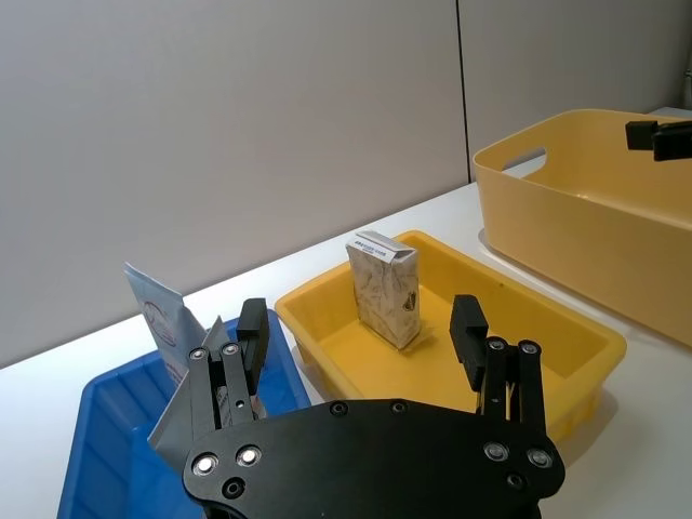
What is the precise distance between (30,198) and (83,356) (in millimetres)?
192

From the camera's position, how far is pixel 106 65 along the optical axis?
42.7 centimetres

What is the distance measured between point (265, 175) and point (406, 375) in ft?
1.03

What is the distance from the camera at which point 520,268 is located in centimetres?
49.7

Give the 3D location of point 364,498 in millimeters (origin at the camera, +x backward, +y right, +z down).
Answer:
(-100, 5, 56)

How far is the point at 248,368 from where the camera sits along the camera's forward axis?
15.3 centimetres

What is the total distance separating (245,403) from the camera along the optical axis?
138 mm

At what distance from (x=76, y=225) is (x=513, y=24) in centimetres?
64.1

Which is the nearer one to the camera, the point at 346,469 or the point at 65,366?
the point at 346,469

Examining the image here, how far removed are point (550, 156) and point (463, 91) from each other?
6.57 inches

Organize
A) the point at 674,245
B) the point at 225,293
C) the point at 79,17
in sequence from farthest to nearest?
the point at 225,293, the point at 79,17, the point at 674,245

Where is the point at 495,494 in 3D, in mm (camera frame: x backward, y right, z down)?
(-100, 36, 55)

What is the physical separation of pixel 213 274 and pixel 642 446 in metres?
0.50

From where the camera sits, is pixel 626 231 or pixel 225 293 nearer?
pixel 626 231

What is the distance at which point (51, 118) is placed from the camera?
0.42 m

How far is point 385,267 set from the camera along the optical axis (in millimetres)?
379

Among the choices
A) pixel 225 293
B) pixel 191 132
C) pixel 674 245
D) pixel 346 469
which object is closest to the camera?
pixel 346 469

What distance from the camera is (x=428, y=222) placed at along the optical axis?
24.99 inches

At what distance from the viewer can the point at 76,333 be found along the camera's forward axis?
1.746 feet

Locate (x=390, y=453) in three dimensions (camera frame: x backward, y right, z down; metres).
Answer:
(-0.110, 0.012, 0.050)

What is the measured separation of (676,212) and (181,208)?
587mm

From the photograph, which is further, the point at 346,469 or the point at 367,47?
the point at 367,47

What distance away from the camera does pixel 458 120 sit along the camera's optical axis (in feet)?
2.15
